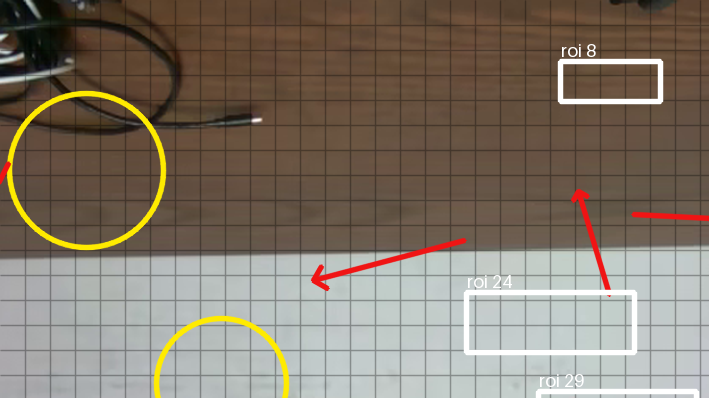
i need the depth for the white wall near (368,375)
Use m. 0.559
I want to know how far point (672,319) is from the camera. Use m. 0.580
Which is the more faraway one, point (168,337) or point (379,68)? point (168,337)
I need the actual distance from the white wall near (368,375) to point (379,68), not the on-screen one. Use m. 0.330
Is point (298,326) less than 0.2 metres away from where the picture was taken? No.
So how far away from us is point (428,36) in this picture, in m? 0.331
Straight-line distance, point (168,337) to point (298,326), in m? 0.136
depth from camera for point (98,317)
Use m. 0.592
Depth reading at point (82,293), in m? 0.605
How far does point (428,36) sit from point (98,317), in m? 0.468
